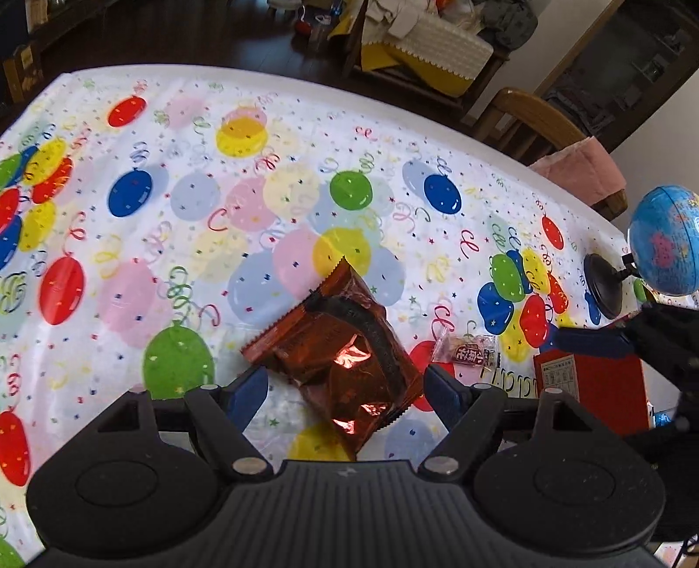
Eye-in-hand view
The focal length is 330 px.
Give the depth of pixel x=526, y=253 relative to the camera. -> 0.318 m
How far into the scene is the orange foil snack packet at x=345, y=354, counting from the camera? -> 0.158 m
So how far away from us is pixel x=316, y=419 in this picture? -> 0.187 m
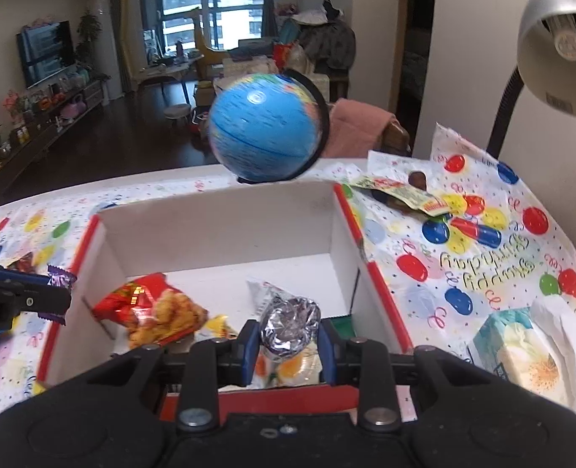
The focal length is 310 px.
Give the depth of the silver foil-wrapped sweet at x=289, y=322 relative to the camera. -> 0.139 m
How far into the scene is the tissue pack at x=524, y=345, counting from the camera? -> 0.213 m
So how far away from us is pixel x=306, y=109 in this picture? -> 0.346 m
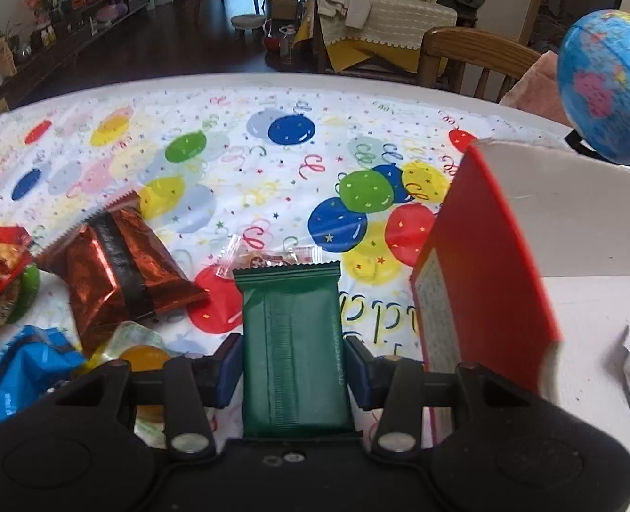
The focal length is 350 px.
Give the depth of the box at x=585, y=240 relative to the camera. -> 0.198 m
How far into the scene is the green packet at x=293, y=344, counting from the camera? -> 0.140 m
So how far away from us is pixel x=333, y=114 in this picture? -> 0.336 m
